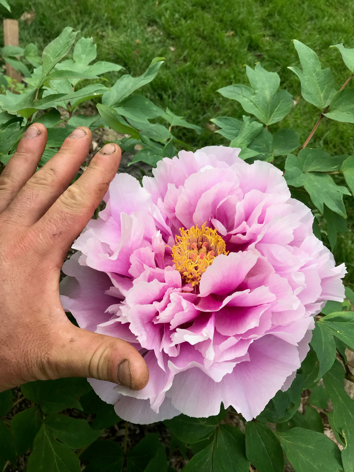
object width the pink peony flower (mm):
184
camera proximity the pink peony flower vs the green leaf near column 261, row 96:
pink peony flower
range to the wooden stake (mm):
1007
